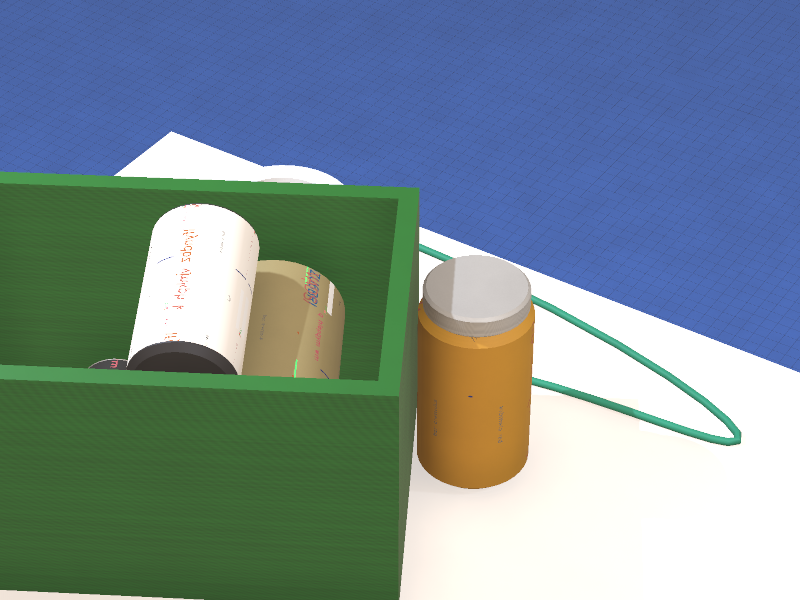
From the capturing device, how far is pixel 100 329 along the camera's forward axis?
147.7 centimetres

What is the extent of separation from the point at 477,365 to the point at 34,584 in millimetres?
300

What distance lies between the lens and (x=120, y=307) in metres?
1.464

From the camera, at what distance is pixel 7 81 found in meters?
3.199

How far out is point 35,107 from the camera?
3147 millimetres

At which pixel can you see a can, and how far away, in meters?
[196,292], 1.297 meters

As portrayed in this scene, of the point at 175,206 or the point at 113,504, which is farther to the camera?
the point at 175,206

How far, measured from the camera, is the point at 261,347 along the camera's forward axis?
1342 millimetres

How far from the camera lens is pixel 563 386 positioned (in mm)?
1507

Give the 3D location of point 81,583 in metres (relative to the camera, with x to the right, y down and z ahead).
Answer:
(-0.193, 0.172, 1.358)

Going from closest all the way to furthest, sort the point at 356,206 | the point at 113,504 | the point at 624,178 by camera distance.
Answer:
the point at 113,504
the point at 356,206
the point at 624,178

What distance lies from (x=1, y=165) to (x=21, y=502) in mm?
1772

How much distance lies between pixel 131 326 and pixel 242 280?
0.563 feet

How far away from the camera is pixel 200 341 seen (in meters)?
1.273

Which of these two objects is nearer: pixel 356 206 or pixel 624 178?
pixel 356 206

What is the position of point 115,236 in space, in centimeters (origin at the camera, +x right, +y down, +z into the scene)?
(-18.1, -4.1, 142.8)

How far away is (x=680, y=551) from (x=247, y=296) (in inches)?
12.41

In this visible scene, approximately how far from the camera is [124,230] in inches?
56.09
